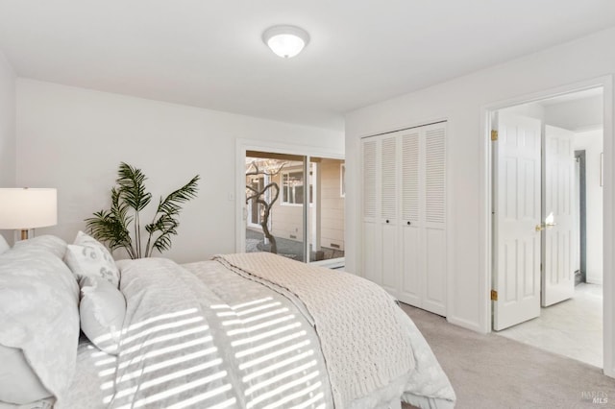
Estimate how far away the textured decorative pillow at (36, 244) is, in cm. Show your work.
Endpoints: (15, 243), (65, 252)
Actual size ≈ 27.3 cm
Apparent size = √((65 − 15)² + (252 − 243)²) = 51 px
Focal length ≈ 320 px
Distance from the camera = focal length × actual size / apparent size = 320 × 27.3 / 51 = 171.3 cm
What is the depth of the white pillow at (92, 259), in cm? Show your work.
Endpoints: (68, 244), (118, 286)
Actual size ≈ 35.0 cm
Apparent size = √((118 − 68)² + (286 − 244)²) = 65 px
Distance from the camera = focal length × actual size / apparent size = 320 × 35.0 / 65 = 172.3 cm
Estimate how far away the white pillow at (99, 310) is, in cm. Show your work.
Endpoints: (103, 278), (101, 351)
Actual size ≈ 28.5 cm
Apparent size = √((103 − 101)² + (351 − 278)²) = 73 px
Distance from the camera = focal length × actual size / apparent size = 320 × 28.5 / 73 = 124.9 cm
